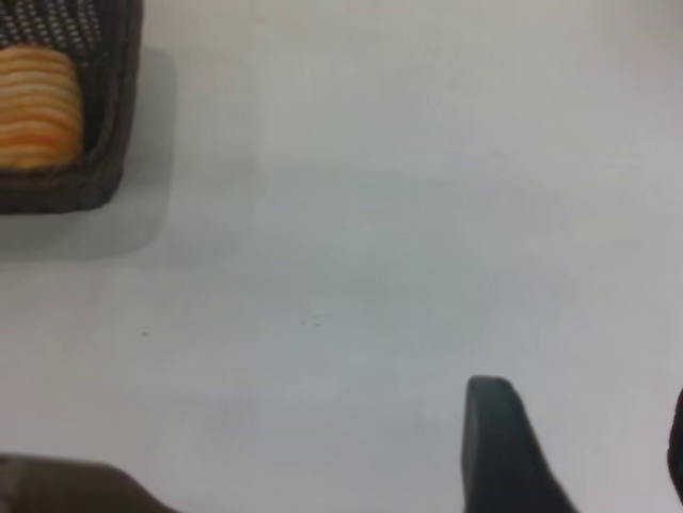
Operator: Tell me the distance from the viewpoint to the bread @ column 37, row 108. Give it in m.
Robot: 0.443 meters.
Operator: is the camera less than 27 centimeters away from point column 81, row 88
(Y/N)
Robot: N
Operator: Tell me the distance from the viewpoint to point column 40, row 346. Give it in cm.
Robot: I'd estimate 43.3 centimeters.
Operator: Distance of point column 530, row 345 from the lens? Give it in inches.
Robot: 17.4 inches.
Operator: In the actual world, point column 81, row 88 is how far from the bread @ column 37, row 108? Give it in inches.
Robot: Close to 2.1 inches.
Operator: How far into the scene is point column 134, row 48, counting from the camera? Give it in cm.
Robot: It's about 42.3 centimeters away.
